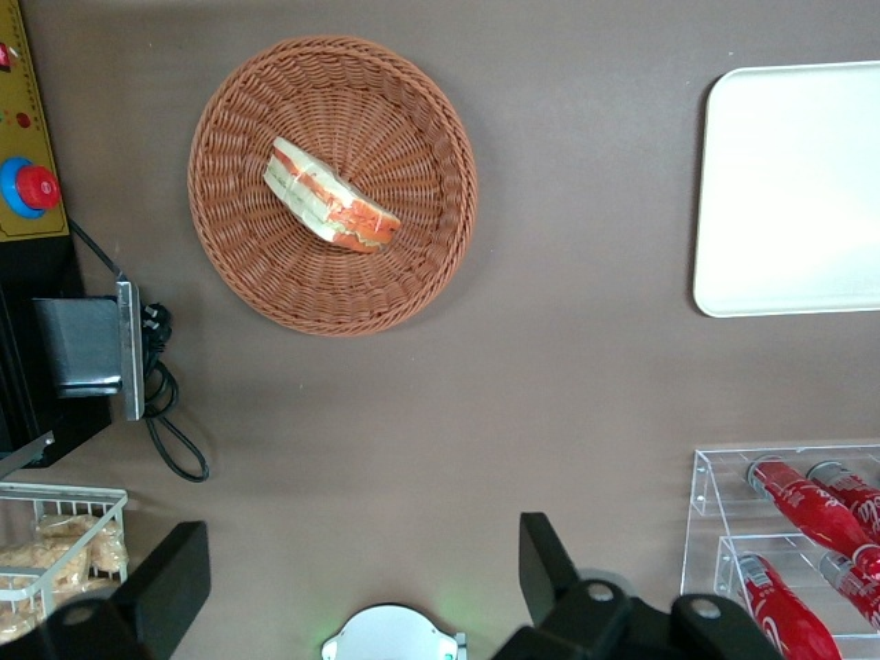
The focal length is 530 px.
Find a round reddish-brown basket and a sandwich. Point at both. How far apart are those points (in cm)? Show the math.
Round reddish-brown basket: pixel (275, 268), depth ≈ 59.0 cm
Sandwich: pixel (330, 194), depth ≈ 47.7 cm
Gap in the image plane ≈ 10.0 cm
Depth gap = 59.0 - 47.7 = 11.3 cm
Straight-line distance = √(gap in the image plane² + depth gap²) = √(10.0² + 11.3²) = 15.1 cm
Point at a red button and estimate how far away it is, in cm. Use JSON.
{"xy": [26, 186], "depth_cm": 49.8}
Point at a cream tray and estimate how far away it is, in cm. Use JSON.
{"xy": [798, 194], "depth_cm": 58.6}
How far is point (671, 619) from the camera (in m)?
0.103
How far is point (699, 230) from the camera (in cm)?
59.8
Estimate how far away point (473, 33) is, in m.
0.550
